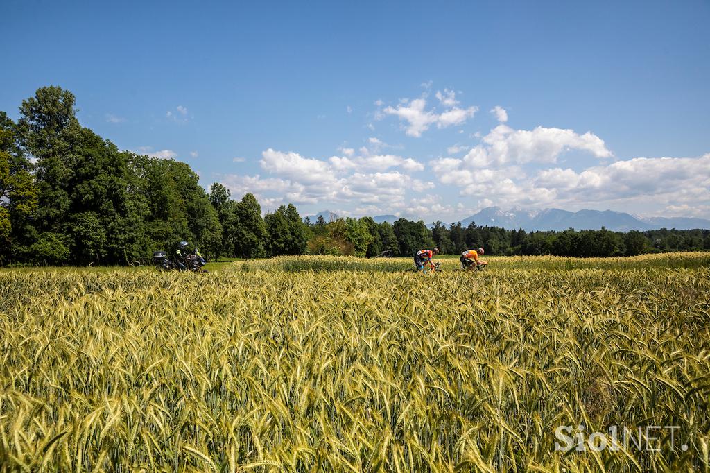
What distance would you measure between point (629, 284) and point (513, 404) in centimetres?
662

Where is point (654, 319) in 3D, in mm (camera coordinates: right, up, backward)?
(3637, -1005, -4172)

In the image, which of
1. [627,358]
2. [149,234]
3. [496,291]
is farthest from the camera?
[149,234]

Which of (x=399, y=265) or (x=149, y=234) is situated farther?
(x=149, y=234)

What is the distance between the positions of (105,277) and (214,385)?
8088 millimetres

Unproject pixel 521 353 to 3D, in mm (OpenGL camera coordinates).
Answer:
(1465, -1026, -3021)

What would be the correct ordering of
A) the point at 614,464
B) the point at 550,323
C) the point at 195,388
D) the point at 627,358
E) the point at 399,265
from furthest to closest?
the point at 399,265
the point at 550,323
the point at 627,358
the point at 195,388
the point at 614,464

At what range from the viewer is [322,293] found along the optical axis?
19.3 feet

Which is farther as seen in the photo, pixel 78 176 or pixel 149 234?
pixel 149 234

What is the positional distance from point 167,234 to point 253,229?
76.8ft

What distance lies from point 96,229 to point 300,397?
146 feet

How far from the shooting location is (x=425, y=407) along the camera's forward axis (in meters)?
1.80

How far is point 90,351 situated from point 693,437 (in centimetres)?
392

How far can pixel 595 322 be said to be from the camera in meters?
3.58

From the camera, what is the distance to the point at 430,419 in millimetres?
1839

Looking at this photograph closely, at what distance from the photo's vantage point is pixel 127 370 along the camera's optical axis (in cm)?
253

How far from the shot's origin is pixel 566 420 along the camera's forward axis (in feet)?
6.21

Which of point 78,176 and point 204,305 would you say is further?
point 78,176

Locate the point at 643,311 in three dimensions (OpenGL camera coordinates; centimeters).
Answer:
(359, -94, -428)

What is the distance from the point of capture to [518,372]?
220 centimetres

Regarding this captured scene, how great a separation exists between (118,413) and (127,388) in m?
0.79

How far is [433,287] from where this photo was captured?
6.65m

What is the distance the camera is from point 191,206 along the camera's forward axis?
58875mm
